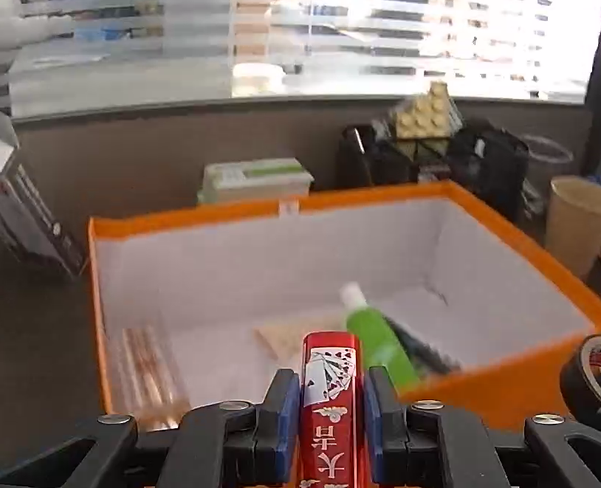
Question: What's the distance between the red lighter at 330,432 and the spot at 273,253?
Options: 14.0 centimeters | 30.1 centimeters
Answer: 30.1 centimeters

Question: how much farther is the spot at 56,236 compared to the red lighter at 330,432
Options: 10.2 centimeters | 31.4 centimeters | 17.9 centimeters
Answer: 31.4 centimeters

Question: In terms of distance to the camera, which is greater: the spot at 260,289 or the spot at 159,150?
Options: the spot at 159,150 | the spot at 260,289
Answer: the spot at 159,150

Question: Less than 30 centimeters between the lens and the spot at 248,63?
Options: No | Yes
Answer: No

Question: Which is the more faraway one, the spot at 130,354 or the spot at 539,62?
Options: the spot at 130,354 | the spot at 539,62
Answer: the spot at 539,62

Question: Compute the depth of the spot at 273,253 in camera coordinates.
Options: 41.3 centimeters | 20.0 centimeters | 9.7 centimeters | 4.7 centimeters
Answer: 41.3 centimeters

